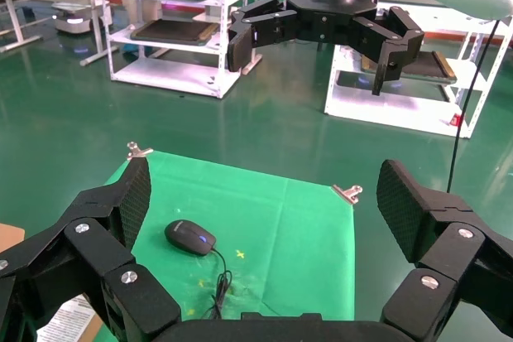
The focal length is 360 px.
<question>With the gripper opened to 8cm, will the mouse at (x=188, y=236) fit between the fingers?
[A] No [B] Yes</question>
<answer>B</answer>
